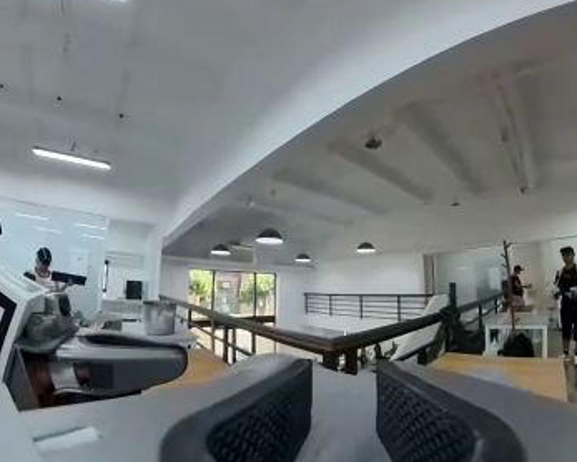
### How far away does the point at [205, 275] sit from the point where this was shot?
8.18 m

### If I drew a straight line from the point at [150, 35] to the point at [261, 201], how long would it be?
4.43 m

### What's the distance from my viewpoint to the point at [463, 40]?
0.73 m

